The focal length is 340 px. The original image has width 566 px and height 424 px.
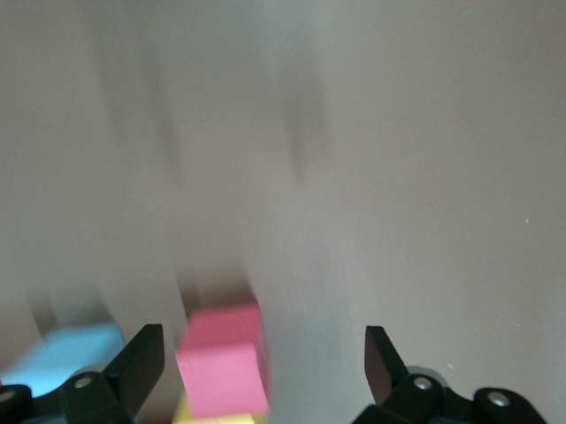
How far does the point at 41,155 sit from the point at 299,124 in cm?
20.4

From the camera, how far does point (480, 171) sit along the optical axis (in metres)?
0.280

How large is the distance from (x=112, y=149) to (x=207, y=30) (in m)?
0.116

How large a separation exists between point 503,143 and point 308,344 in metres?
0.239

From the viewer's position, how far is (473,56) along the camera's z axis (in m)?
0.259

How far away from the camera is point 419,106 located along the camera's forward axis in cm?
26.7

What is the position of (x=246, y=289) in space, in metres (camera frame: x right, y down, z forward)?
(-0.034, 0.064, 0.299)

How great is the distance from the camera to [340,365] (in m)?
0.320

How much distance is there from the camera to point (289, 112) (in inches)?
10.43

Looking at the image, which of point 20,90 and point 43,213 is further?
point 43,213

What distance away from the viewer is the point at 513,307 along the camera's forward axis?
12.26 inches

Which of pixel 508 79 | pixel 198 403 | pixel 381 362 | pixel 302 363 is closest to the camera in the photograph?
pixel 381 362

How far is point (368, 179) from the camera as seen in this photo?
0.279m

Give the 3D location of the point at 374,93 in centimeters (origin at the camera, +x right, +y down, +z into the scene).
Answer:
(6.8, -9.5, 26.4)

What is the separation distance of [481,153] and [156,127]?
0.260 meters

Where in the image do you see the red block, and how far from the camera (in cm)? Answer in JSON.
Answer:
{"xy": [224, 358], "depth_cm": 23.8}

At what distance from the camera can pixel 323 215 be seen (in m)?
0.285

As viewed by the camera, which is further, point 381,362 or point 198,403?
point 198,403
